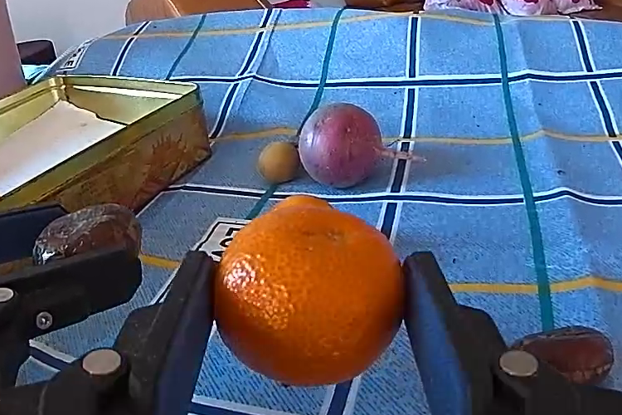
Query: Grasp planning: width of the smooth orange fruit at [310, 289]?
Result: 4.2 centimetres
Query: Range to the smooth orange fruit at [310, 289]?
Result: 10.0 centimetres
